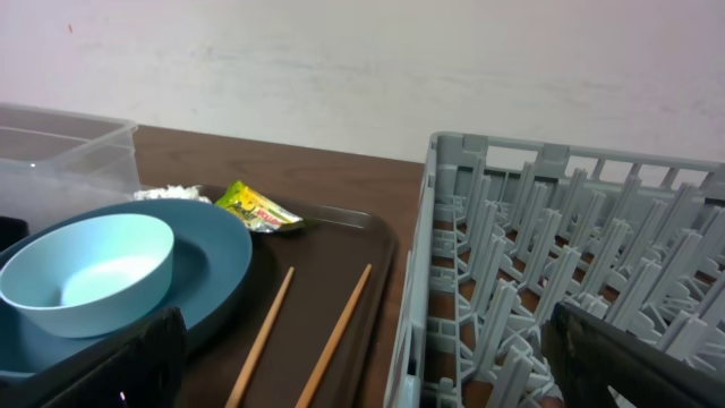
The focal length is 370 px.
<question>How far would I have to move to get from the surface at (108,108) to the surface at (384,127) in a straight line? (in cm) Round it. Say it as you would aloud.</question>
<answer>Fifty-five centimetres</answer>
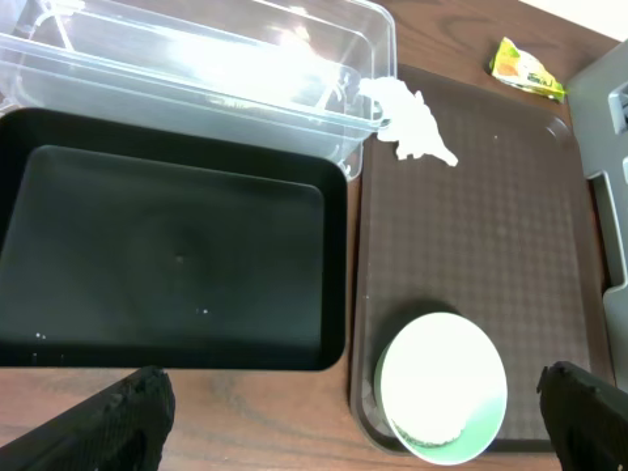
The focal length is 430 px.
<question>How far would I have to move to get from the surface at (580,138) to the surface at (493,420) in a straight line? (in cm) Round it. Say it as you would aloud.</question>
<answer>Forty-one centimetres</answer>
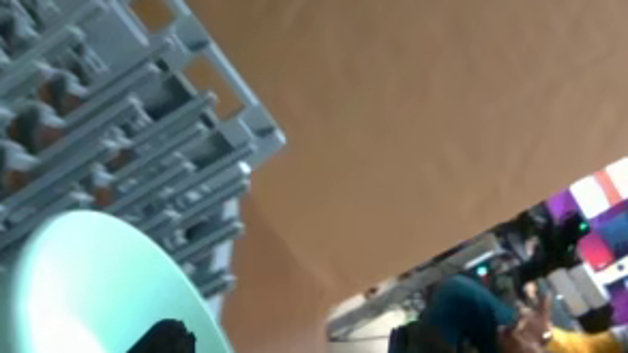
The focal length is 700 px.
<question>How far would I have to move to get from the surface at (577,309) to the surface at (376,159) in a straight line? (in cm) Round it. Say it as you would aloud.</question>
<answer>One hundred seventy-four centimetres</answer>
